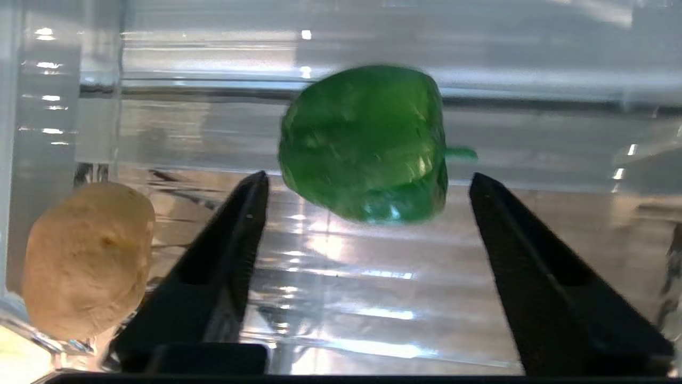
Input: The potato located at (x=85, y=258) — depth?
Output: 6.9 in
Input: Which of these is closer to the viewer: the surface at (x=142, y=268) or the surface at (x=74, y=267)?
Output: the surface at (x=74, y=267)
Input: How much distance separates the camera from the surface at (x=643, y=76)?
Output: 8.3 in
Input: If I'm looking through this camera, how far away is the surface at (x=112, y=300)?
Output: 7.2 in
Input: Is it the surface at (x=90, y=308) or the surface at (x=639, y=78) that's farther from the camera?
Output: the surface at (x=639, y=78)
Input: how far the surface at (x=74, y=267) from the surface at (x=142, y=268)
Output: 1.3 in
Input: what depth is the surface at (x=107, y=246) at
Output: 7.2 in
